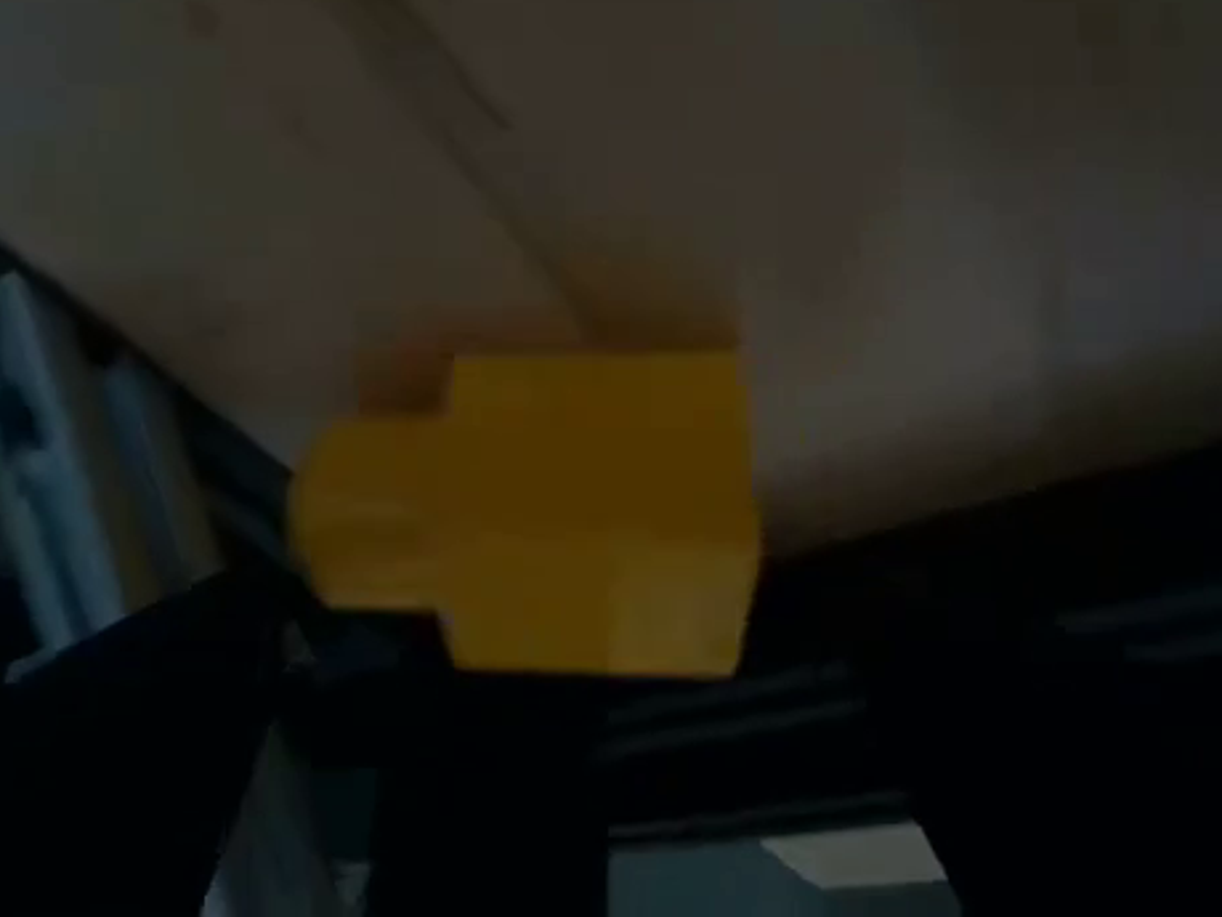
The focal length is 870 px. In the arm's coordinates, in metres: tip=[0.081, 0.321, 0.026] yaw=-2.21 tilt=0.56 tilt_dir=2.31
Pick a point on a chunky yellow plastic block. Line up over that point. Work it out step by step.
Chunky yellow plastic block: pixel (545, 503)
Spot straight below the gripper: (572, 588)
Offset right in the image ≈ -0.004 m
Offset up in the image ≈ 0.013 m
Image right, in the arm's axes = (cos(yaw), sin(yaw)) = (cos(-2.21), sin(-2.21)) = (-0.597, -0.803)
Image up, in the arm's axes = (-sin(yaw), cos(yaw)) = (0.803, -0.597)
Move = offset right × image right + offset up × image up = -0.004 × (-0.597, -0.803) + 0.013 × (0.803, -0.597) = (0.013, -0.005) m
Goal = tip + move = (0.081, 0.321) + (0.013, -0.005) = (0.094, 0.316) m
Length of the move = √(0.013² + (-0.005)²) = 0.014 m
Already lined up (within 0.02 m)? 0.014 < 0.02, so yes
